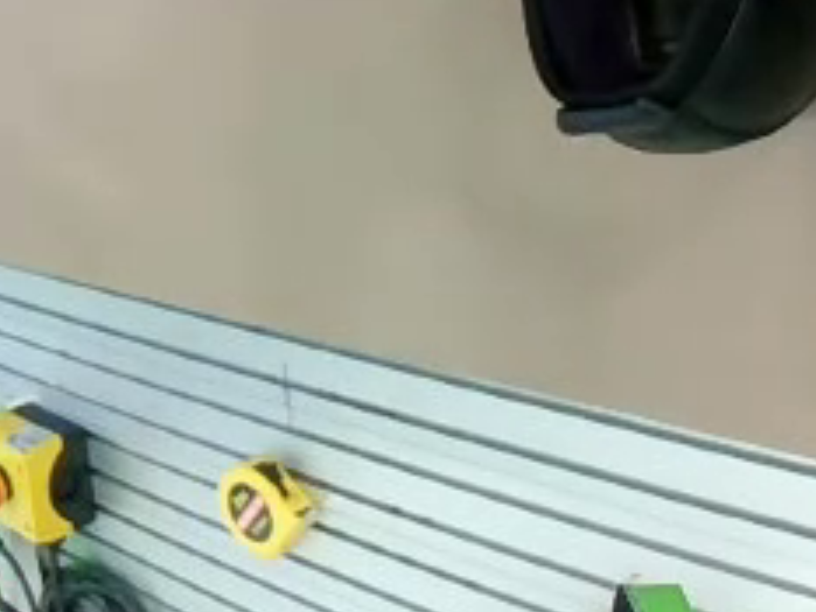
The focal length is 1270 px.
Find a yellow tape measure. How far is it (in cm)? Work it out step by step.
Pixel: (260, 498)
Edge pixels: (231, 472), (300, 541)
Size in the image = √((300 - 231)² + (541 - 472)²) = 98 px
Physical size ≈ 6.1 cm
Depth = focal length × physical size / size in the image = 1270 × 6.1 / 98 = 79.1 cm
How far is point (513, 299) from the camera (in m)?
0.436
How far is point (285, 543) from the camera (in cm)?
75.5
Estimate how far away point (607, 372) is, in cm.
41.4
